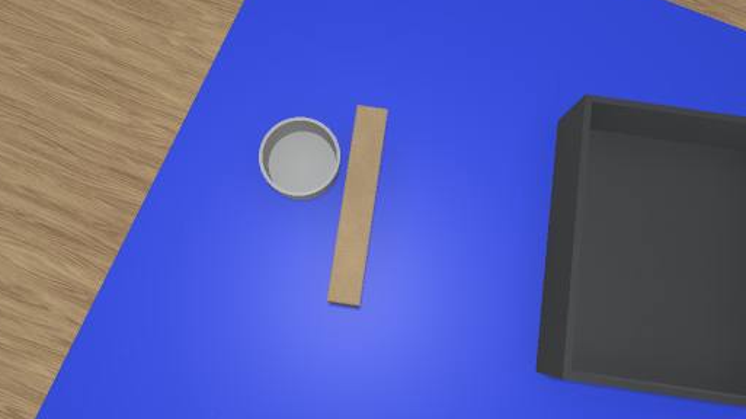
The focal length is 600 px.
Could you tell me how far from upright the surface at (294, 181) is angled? 90°.
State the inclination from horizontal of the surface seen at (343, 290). 0°.
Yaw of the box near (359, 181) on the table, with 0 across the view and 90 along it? 82°.
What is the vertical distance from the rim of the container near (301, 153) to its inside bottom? 0.03m.
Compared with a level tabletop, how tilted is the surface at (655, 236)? 0°.
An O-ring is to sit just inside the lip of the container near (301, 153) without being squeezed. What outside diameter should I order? 0.07m.
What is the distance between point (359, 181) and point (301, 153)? 0.10m.
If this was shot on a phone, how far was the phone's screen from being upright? 80°.
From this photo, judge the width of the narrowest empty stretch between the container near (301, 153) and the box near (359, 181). 0.01m.
